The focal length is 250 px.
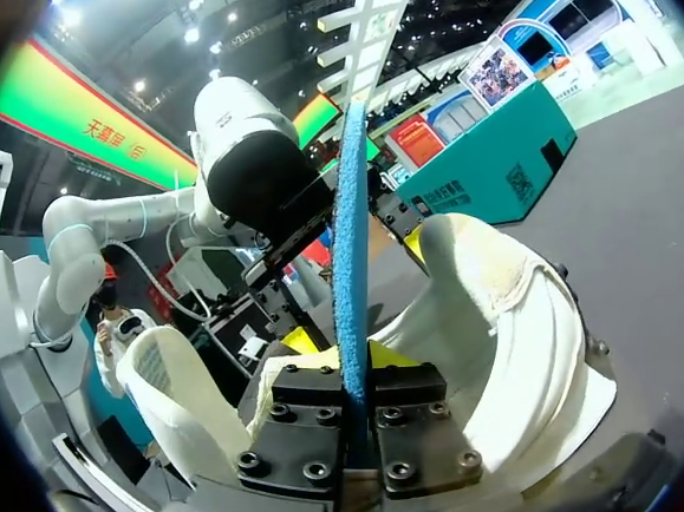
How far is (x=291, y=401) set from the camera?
0.237 ft

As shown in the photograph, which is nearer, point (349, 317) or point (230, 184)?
point (349, 317)

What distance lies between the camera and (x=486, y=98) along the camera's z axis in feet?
17.17

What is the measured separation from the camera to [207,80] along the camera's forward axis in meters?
4.03

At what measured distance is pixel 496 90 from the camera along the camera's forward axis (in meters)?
4.68

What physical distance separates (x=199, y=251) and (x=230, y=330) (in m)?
3.79

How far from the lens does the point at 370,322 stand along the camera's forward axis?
1.307 feet

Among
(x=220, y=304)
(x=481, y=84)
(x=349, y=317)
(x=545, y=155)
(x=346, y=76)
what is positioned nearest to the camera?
(x=349, y=317)

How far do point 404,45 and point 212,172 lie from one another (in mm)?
8872

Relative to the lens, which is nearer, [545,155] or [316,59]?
[545,155]

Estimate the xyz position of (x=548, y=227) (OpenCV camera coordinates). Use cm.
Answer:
(23.3, -3.2, 21.1)

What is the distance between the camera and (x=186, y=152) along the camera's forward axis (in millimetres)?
5363

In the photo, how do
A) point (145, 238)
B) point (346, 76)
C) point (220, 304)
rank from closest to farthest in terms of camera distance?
point (145, 238), point (220, 304), point (346, 76)

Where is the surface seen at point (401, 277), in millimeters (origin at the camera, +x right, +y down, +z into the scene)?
(117, 43, 487)

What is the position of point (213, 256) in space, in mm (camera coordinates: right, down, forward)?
(-3002, 22, 5298)

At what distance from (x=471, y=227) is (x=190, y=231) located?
68.5 centimetres

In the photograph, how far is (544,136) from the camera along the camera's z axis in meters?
0.27

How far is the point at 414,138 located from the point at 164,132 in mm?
6905

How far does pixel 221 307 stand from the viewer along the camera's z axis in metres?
2.11

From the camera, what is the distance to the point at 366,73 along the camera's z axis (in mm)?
6300

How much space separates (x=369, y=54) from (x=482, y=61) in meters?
3.31

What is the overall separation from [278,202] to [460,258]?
130 mm

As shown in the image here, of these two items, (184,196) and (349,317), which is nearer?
(349,317)
